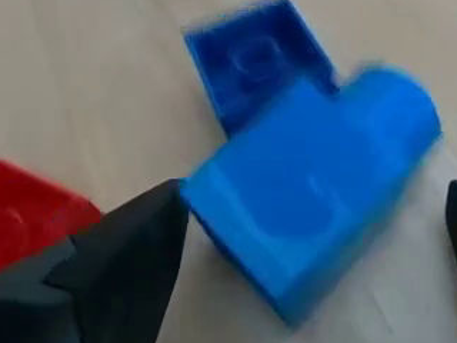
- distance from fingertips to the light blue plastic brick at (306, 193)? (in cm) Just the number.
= 1.9
